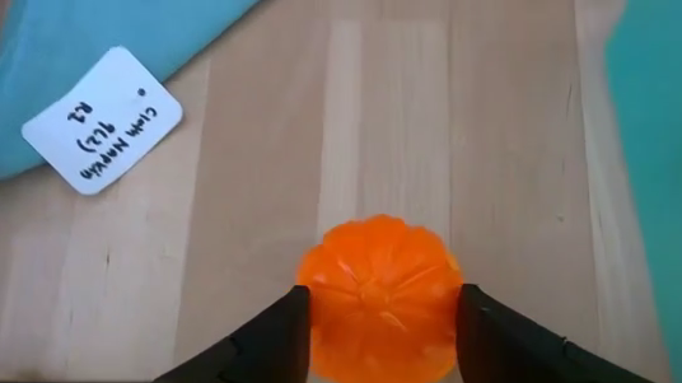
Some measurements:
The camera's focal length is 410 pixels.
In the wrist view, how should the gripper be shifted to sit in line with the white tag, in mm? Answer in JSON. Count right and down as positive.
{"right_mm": -105, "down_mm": -38}

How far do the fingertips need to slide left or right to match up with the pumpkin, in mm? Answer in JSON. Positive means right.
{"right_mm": -1}

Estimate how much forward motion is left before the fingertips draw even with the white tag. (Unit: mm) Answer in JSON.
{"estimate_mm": 59}

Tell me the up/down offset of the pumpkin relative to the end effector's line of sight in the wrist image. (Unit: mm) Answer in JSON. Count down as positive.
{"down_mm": -7}

